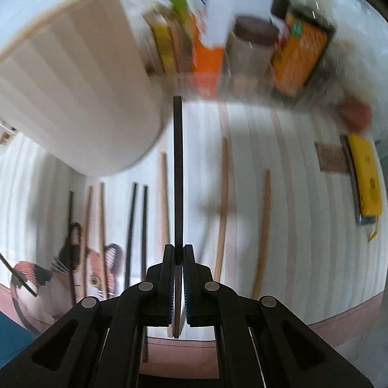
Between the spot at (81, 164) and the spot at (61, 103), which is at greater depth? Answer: the spot at (81, 164)
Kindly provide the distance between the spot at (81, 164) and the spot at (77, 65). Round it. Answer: 14 cm
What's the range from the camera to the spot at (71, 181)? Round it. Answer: 24 cm
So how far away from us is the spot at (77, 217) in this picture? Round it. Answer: 23 cm
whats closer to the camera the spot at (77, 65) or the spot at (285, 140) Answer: the spot at (77, 65)
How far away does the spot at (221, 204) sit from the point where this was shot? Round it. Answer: 23 cm
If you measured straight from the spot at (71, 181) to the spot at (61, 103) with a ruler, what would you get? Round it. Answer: 18 cm
